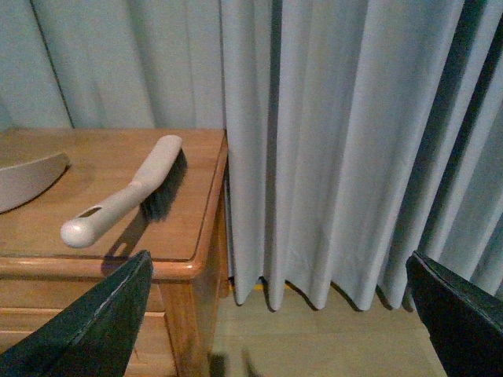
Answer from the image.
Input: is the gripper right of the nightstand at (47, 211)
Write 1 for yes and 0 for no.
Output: 1
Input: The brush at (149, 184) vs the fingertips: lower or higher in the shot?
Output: higher
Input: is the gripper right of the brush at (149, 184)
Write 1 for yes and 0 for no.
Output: 1
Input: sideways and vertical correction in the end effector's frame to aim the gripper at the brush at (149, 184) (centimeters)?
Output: 13.3 to the left and 11.3 down
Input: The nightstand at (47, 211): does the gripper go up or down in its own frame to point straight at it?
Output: down
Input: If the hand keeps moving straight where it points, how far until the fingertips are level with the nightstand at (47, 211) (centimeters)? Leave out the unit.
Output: 27.1
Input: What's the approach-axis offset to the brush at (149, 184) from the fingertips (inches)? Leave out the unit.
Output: 10.1
